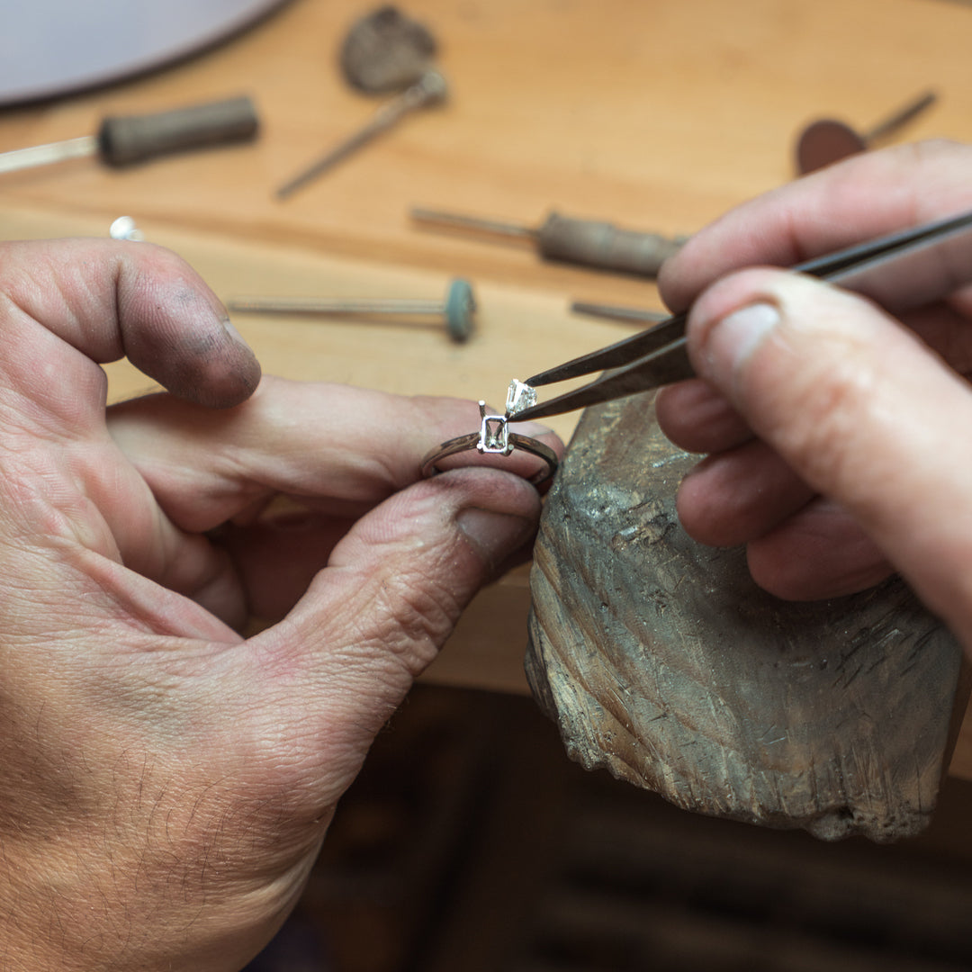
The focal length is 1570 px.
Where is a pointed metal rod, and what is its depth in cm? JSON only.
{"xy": [375, 128], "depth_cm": 33.6}
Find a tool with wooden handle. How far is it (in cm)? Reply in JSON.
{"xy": [571, 239], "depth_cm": 30.8}
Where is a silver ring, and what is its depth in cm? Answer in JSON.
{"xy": [495, 445], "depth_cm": 23.3}
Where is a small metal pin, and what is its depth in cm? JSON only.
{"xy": [371, 308], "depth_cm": 29.5}
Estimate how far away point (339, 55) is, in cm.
35.2
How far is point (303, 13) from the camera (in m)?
0.363
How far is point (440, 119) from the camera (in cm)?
33.9
